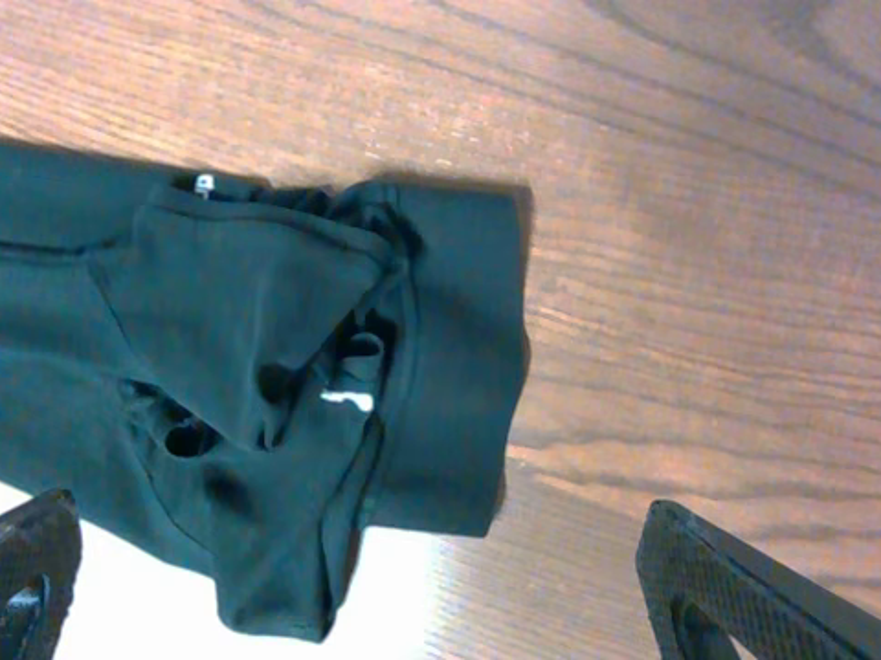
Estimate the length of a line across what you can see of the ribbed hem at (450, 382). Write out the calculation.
True size ≈ 18.1 cm
Endpoints: (440, 533), (463, 191)
Size in pixels = √((463 - 440)² + (533 - 191)²) = 343 px
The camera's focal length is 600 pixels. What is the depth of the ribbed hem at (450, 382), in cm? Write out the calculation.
Depth = focal length × true size / size in pixels = 600 × 18.1 / 343 = 31.7 cm
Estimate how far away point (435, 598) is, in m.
0.331
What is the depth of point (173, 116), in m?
0.356
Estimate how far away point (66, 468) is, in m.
0.360
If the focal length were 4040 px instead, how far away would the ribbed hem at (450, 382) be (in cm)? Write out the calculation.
Depth = focal length × true size / size in pixels = 4040 × 18.1 / 343 = 213.2 cm
